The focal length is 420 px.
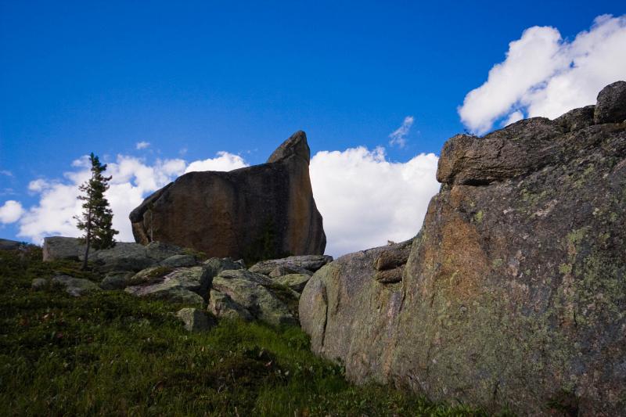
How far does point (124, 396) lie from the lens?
8.68 meters

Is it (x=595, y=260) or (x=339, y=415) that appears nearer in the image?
(x=595, y=260)

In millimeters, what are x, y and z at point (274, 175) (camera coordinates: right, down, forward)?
(-4632, -3930, 50031)

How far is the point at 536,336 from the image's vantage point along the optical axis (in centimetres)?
696

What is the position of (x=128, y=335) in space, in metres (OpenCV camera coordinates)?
(-5.83, 4.01, 13.24)

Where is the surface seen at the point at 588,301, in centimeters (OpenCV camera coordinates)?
(430, 145, 654)

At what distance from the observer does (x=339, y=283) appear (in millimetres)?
14758

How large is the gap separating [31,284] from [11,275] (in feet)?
10.4

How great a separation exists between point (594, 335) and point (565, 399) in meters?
1.07

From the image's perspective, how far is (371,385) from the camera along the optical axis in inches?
399

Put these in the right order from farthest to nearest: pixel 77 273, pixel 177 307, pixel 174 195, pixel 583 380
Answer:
pixel 174 195, pixel 77 273, pixel 177 307, pixel 583 380

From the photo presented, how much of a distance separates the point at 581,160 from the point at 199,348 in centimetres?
1043

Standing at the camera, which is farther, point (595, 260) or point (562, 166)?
point (562, 166)

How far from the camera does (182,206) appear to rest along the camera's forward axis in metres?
46.2

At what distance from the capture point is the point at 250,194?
48.7 meters

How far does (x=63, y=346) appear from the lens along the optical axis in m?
11.9

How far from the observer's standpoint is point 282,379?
1041cm

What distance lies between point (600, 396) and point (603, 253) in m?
2.14

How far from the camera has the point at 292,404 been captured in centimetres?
885

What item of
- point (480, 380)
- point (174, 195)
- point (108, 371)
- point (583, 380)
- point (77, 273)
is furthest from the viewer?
point (174, 195)

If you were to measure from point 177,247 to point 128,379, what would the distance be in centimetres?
3247

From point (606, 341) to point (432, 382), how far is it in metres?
3.34
